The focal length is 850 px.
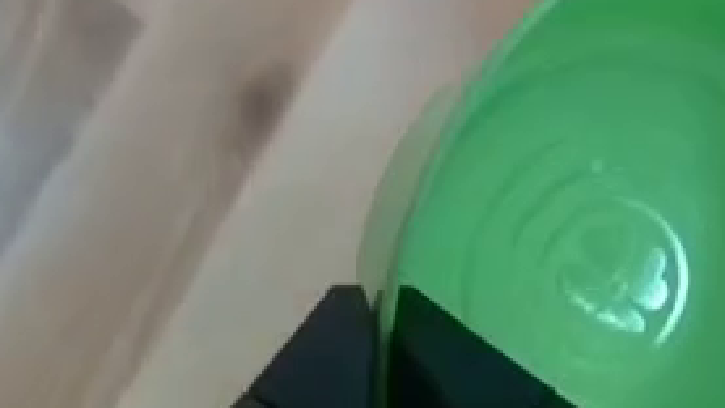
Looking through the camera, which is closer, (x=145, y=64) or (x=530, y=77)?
(x=530, y=77)

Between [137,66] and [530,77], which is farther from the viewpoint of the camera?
[137,66]

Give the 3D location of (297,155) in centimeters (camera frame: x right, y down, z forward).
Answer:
(-1.8, -1.3, 22.5)

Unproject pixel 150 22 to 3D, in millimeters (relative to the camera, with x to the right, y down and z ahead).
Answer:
(-56, -48, 217)

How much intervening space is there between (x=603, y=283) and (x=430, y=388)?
0.081 m

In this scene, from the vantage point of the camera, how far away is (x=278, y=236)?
8.71 inches

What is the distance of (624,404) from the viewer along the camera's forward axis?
6.03 inches

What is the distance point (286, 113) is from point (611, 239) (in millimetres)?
102

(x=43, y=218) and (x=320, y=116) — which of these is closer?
(x=43, y=218)

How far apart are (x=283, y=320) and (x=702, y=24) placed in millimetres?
124

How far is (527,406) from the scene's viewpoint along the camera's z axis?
0.242 ft

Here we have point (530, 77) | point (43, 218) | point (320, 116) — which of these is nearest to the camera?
point (530, 77)

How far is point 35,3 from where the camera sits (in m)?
0.209

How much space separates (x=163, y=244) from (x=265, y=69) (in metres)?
0.054

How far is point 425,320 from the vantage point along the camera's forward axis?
0.312 feet

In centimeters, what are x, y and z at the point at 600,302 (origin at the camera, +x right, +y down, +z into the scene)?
(4.1, 1.7, 15.1)

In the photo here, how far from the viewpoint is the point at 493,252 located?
14.3 cm

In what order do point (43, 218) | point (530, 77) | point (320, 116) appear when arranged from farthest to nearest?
point (320, 116), point (43, 218), point (530, 77)

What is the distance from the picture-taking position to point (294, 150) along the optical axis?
0.737 feet

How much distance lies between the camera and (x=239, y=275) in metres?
0.217

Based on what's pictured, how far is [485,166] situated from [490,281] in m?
0.019

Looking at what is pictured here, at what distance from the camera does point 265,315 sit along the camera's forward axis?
0.218 meters

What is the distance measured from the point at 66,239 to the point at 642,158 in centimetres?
13.5
